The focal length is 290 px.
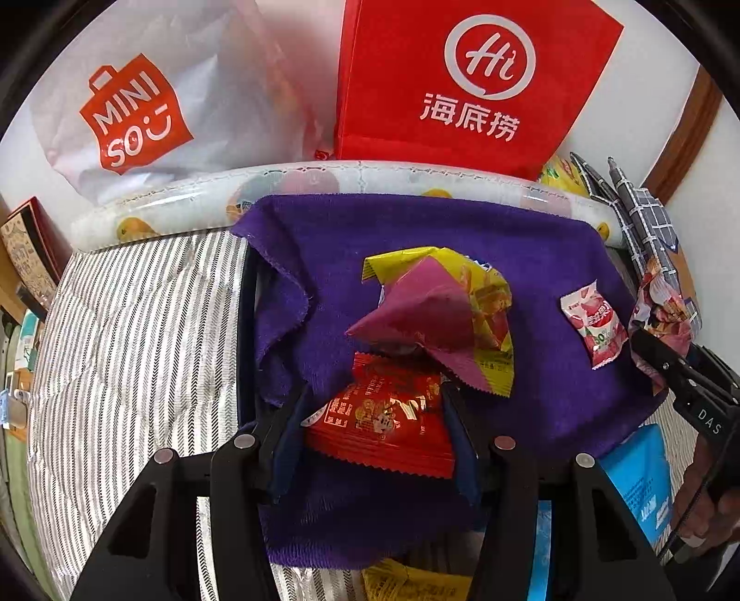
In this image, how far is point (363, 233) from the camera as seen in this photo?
0.201 m

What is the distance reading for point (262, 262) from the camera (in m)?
0.158

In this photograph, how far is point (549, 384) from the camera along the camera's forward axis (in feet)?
0.563

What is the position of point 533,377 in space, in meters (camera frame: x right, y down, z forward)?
(0.109, 0.043, 0.173)

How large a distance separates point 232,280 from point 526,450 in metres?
0.194

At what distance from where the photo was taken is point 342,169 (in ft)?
0.605

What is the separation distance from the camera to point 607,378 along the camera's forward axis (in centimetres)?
18.1

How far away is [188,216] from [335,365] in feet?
0.513

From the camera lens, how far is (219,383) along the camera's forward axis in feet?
0.473

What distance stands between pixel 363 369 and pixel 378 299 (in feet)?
0.231

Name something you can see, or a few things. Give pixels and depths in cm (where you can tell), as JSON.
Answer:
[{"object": "red paper bag", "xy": [472, 79], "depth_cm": 16.5}, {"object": "white plastic bag", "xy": [139, 107]}, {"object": "purple towel", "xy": [532, 241], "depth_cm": 23.7}, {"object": "small pink candy packet", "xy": [595, 328], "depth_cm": 18.6}, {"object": "red snack packet", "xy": [379, 416], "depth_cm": 9.9}, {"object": "fruit-print roll", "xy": [324, 180], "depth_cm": 18.2}]

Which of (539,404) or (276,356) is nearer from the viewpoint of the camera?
(276,356)

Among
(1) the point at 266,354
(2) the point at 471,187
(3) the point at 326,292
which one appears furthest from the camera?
(2) the point at 471,187

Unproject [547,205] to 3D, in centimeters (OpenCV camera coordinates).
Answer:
(17.0, -10.8, 23.0)

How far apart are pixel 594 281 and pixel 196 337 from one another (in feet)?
1.148

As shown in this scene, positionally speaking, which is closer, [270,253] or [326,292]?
[270,253]

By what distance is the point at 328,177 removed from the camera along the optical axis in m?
0.182

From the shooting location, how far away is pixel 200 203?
166 mm
